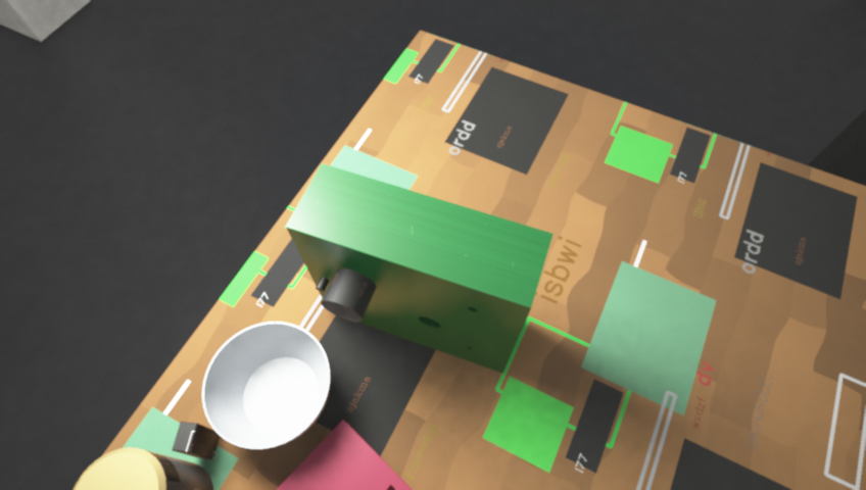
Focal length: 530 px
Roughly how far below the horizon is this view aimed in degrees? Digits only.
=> 62
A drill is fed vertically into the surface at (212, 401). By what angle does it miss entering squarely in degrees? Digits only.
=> 76
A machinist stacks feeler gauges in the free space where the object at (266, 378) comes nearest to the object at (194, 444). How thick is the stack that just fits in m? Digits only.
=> 0.009
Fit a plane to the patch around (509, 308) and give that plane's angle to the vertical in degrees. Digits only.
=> 0
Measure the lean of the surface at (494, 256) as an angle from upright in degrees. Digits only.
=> 90
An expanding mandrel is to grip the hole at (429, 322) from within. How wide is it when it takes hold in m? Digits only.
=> 0.023
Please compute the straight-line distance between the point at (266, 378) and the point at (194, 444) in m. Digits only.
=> 0.095
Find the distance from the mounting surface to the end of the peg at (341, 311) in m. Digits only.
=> 0.032
